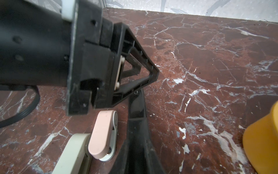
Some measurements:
Input: What's the approach distance from the fingertips to the pink stapler at column 102, row 132? Give it in cm.
Output: approximately 3.1 cm
Input: Determine the left-right offset of the pink stapler at column 102, row 132 from the fingertips. Give it in cm.
Output: 4.3 cm to the left
